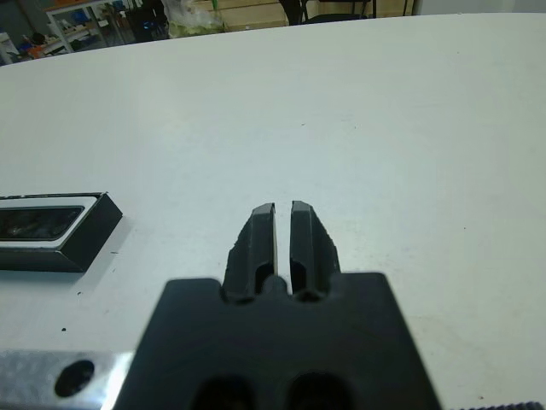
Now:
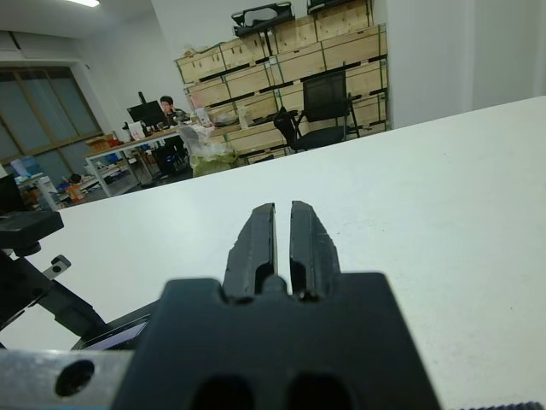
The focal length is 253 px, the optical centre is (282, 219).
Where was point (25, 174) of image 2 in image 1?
out of view
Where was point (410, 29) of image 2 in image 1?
out of view
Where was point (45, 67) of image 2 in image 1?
out of view
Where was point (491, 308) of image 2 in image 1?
[445, 227]
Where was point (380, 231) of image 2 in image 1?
[352, 127]
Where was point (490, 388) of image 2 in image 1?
[411, 309]
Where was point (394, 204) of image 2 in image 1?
[380, 100]
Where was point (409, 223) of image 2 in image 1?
[388, 123]
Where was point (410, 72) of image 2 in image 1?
out of view
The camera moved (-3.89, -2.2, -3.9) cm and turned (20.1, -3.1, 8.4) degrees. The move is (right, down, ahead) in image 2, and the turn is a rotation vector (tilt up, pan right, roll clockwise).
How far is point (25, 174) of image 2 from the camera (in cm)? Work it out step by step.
Match in image 1: out of view, so can't triangulate
Depth ≈ 251.2 cm
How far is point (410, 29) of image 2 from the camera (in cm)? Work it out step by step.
Match in image 1: out of view, so can't triangulate
Depth ≈ 185.9 cm
